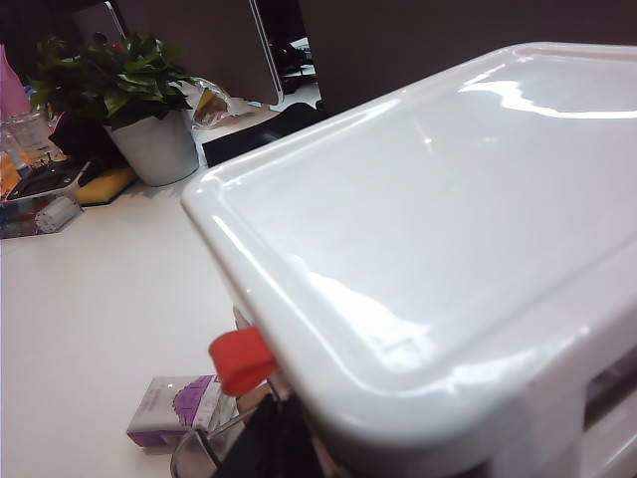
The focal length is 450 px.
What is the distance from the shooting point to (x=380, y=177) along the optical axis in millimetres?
128

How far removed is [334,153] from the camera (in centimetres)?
14.6

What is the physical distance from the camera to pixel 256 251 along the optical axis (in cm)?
10.7

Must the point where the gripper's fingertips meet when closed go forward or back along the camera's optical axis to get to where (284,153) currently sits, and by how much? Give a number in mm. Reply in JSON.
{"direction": "forward", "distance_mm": 58}

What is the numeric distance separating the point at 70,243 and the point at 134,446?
1.608ft

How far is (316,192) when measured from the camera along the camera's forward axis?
0.127m

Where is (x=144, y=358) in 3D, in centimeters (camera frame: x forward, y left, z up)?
(46.7, 18.4, -12.5)

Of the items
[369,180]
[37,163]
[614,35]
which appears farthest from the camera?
[37,163]

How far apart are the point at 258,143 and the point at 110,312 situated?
1.372 ft

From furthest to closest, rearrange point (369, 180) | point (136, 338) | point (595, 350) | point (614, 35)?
point (136, 338) > point (614, 35) > point (369, 180) > point (595, 350)

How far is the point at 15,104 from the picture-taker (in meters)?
1.531

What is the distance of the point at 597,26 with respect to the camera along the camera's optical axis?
42.7 cm

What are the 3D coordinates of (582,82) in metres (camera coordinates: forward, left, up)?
(0.156, -0.089, 0.053)

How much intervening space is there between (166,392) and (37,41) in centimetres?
331.2

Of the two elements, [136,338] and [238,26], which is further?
[238,26]

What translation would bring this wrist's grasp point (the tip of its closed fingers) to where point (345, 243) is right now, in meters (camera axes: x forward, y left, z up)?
(0.008, -0.014, 0.036)

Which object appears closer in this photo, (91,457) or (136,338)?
(91,457)

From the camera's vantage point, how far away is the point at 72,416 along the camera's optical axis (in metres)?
0.423

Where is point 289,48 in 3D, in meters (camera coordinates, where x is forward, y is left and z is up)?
(1.324, 0.102, 0.551)

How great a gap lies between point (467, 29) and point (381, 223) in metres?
0.529

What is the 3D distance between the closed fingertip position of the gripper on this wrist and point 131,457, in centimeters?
34.0

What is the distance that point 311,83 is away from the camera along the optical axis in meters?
1.268

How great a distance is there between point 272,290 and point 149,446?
13.61 inches

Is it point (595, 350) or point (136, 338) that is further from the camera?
point (136, 338)

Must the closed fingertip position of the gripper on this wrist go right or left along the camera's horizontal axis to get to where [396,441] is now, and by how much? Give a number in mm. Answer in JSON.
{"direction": "right", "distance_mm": 19}

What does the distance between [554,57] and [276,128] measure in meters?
0.764

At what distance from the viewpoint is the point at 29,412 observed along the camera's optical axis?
44.1cm
